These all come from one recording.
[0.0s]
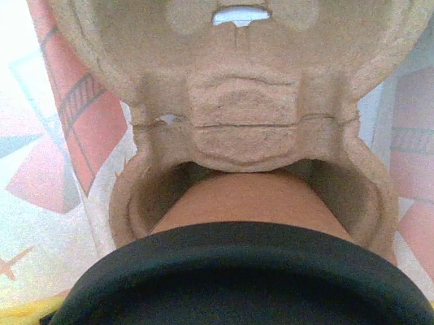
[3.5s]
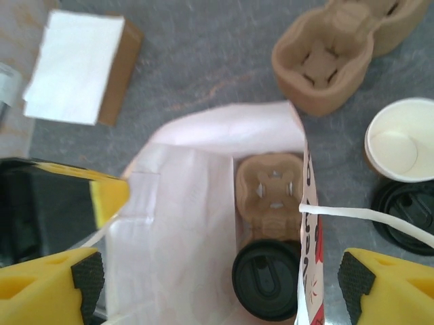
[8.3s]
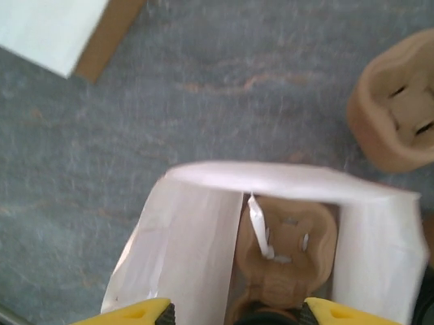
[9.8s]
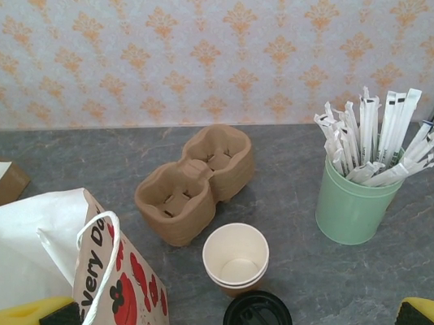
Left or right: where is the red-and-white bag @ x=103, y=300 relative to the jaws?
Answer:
Left.
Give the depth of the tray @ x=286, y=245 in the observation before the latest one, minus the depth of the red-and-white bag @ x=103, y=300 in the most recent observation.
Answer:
11.9 centimetres.
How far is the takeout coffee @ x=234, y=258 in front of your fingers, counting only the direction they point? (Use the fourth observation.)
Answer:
About 33.8 centimetres.
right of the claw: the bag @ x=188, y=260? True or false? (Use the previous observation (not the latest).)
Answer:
False.
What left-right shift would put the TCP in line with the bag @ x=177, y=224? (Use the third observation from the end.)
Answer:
Left: 4.4 centimetres.
